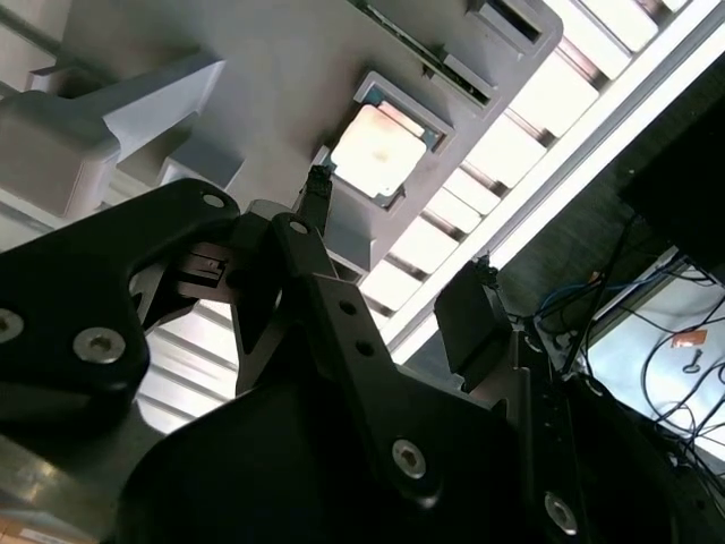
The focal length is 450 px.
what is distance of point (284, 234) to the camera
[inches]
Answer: 4.1 inches
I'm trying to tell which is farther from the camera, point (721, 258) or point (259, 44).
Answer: Point (721, 258)
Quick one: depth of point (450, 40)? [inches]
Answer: 9.1 inches
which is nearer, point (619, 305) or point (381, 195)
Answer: Point (381, 195)
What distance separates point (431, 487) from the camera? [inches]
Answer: 2.4 inches
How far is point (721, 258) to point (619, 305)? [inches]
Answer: 14.5 inches
